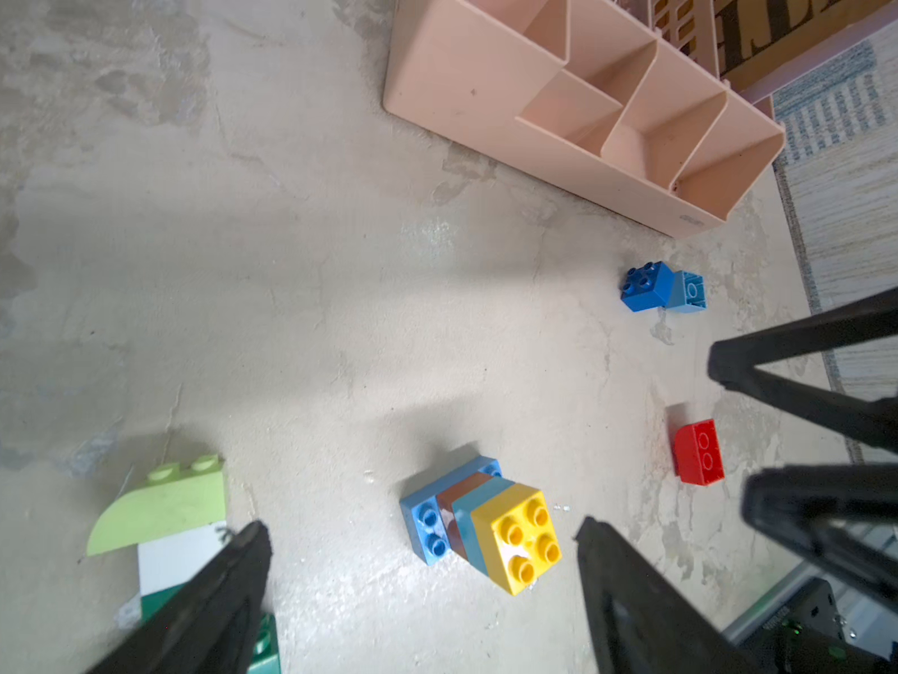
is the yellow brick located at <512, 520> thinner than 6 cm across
yep

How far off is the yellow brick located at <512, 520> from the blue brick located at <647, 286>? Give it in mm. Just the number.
236

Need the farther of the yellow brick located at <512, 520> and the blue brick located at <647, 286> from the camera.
blue brick

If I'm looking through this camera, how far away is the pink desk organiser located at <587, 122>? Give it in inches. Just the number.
10.9

